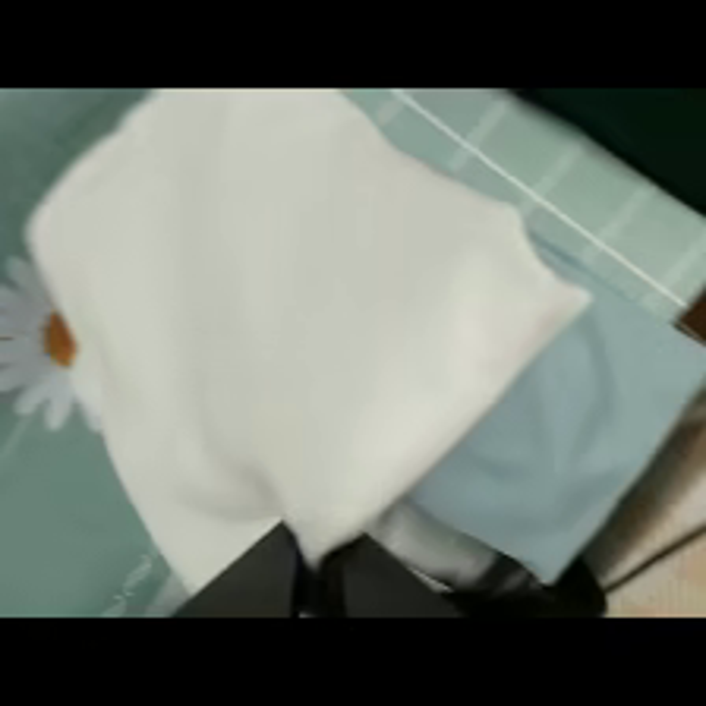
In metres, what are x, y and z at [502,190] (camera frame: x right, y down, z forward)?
(0.121, -0.125, 0.448)

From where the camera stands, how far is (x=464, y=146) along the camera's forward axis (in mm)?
441

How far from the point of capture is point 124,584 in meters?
0.509

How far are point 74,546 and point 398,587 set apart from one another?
0.405 metres

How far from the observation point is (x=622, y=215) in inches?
17.85

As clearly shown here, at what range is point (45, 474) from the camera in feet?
1.595

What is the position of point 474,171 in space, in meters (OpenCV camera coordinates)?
(0.103, -0.136, 0.445)

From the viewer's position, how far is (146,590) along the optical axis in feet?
1.675

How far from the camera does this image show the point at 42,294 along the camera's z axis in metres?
0.447

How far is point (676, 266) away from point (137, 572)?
412mm

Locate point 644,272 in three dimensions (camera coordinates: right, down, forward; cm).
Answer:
(21.5, -7.6, 46.0)

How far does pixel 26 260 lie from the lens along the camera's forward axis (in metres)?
0.441

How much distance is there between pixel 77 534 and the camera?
499 millimetres

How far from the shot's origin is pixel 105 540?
0.501 metres

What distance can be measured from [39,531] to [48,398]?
96 mm

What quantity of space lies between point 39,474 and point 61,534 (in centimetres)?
4.6

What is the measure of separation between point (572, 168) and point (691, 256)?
96 millimetres
